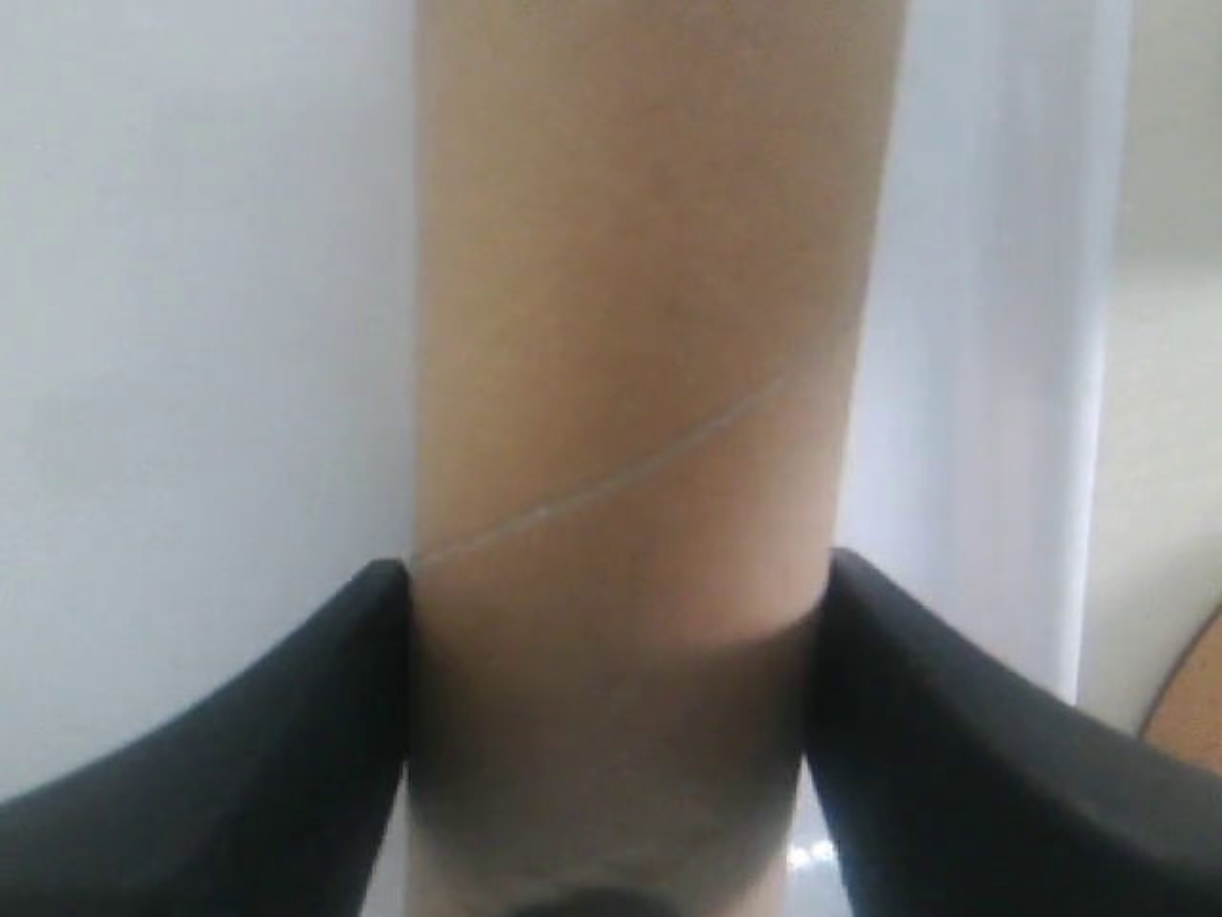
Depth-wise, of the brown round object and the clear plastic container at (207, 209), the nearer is the clear plastic container.
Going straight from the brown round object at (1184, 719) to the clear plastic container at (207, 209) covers 19.4cm.
